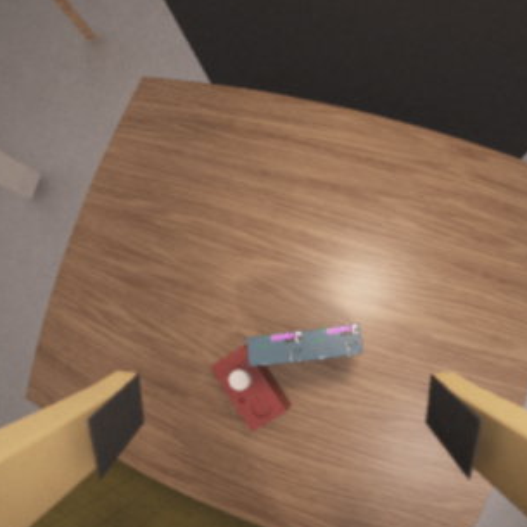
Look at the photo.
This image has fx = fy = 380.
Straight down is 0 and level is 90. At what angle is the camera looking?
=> 15 deg
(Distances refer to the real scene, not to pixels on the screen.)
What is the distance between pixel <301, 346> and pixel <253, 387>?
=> 5.7 in
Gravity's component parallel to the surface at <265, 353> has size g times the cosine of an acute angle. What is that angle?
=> 90 deg
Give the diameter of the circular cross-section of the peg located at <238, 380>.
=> 1.0 in
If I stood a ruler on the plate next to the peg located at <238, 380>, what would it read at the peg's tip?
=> 0.7 in
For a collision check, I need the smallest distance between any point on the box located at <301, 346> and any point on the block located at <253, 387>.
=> 0.8 in
